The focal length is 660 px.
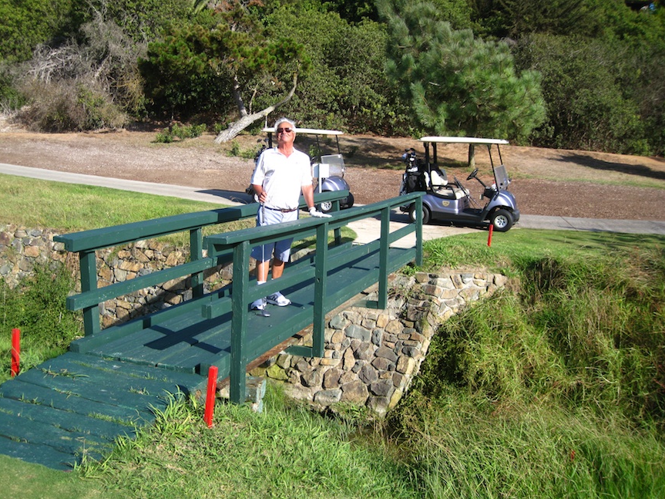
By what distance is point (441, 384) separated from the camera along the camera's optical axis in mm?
8239

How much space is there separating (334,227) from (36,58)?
94.1 ft

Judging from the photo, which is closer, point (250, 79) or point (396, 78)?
point (396, 78)

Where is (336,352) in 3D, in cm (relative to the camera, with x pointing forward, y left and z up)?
(872, -5, -136)

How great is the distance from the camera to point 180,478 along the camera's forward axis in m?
3.91

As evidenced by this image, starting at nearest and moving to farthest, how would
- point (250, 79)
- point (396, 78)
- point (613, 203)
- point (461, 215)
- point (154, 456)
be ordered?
point (154, 456) < point (461, 215) < point (613, 203) < point (396, 78) < point (250, 79)

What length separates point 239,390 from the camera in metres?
4.76

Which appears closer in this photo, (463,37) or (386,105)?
(463,37)

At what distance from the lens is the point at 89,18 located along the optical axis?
3074 centimetres

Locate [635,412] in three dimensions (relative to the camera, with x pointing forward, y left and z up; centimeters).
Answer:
(751, -342, -184)

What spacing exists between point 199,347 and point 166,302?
175 inches

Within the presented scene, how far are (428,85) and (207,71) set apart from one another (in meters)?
9.99

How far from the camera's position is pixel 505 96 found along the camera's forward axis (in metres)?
19.2

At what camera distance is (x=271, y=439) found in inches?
179

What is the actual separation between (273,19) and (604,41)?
1598 centimetres

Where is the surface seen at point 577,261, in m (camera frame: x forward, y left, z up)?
(9.17, -3.38, -0.17)

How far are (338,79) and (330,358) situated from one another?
2357 cm

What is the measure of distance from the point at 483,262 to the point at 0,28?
34.1 meters

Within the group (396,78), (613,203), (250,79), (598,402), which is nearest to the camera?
(598,402)

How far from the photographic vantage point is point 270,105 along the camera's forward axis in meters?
28.3

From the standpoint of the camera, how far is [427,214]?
12096mm

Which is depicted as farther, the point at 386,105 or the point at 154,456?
the point at 386,105

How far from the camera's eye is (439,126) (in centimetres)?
1945
